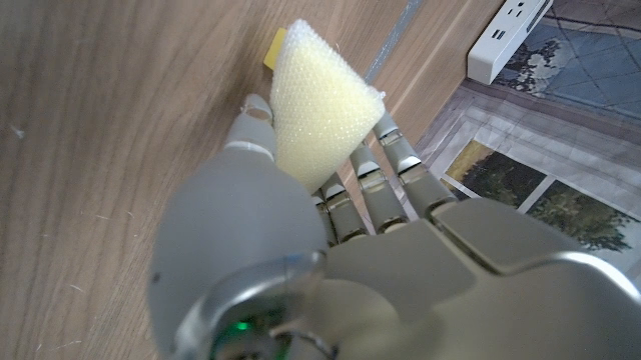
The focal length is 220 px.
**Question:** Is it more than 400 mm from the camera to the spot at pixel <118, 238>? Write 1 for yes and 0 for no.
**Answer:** 0

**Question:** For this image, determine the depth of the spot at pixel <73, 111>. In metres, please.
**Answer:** 0.118 m

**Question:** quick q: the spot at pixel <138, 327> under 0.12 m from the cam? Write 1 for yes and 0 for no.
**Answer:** 0

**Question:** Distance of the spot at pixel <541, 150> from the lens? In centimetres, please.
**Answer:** 37.5 cm

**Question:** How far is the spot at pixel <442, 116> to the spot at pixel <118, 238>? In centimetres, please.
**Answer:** 55.2 cm

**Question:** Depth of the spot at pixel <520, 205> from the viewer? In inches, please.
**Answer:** 14.7 in

